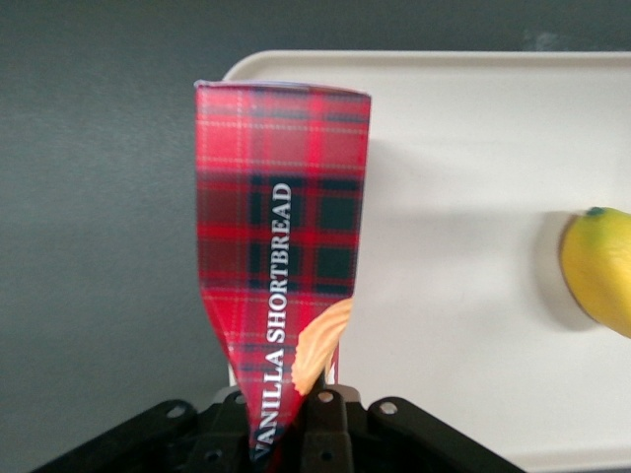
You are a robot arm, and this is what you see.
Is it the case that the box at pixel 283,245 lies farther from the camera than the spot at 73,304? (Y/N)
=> N
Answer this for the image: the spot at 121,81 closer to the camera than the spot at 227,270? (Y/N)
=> N
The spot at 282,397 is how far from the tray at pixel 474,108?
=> 201 mm
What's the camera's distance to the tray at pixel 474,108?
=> 225 mm
